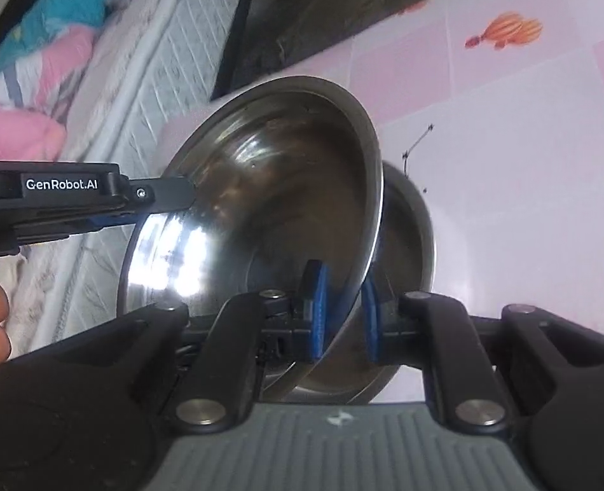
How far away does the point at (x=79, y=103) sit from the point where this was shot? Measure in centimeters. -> about 101.3 cm
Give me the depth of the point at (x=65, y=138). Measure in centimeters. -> about 97.5 cm
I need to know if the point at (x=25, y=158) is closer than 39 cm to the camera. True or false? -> false
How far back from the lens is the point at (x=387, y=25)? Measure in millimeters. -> about 400 mm
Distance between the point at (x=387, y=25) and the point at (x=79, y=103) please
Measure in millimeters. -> about 874 mm
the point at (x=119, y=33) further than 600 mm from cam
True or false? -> true
